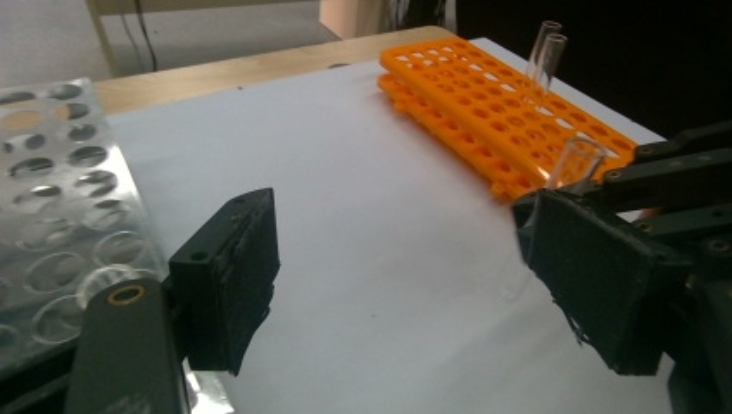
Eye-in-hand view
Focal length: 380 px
1. Estimate the extra distance from the camera to the orange rack at (482,95) compared with the tube at (577,163). Report lengths in centimeters.
17.1
2. camera distance: pixel (213,71) less than pixel (627,349)? True or false?
false
3. Is pixel (454,104) more remote from the camera than pixel (69,207)? True or false?
true
